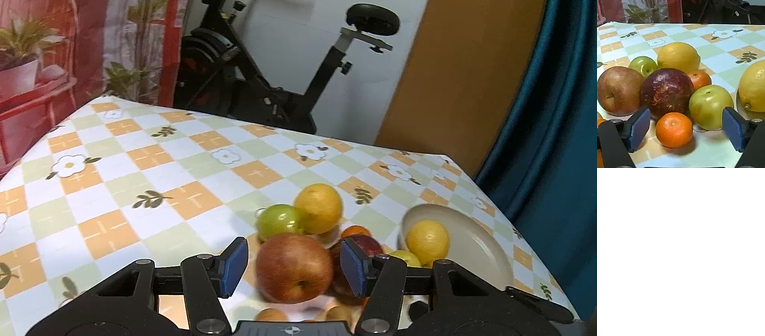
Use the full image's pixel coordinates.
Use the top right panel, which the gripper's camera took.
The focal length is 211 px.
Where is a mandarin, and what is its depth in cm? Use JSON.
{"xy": [674, 130], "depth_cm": 19.1}
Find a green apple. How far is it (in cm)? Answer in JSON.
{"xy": [710, 107], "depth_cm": 19.8}
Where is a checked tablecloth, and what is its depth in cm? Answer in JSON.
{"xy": [756, 45], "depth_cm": 39.0}
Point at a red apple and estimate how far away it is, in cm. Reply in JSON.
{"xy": [618, 90], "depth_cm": 22.9}
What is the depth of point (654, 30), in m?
0.57
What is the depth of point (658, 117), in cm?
22.1
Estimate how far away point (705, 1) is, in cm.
124.9
